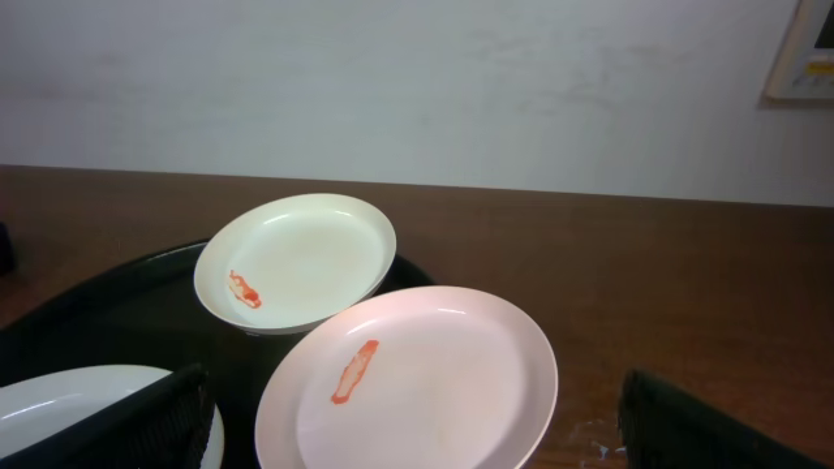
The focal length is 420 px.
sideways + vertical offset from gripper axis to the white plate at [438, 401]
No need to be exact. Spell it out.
right: two centimetres, down: fourteen centimetres
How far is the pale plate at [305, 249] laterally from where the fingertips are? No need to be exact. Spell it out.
left: eleven centimetres
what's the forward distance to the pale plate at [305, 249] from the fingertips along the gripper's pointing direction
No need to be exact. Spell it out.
thirty-two centimetres
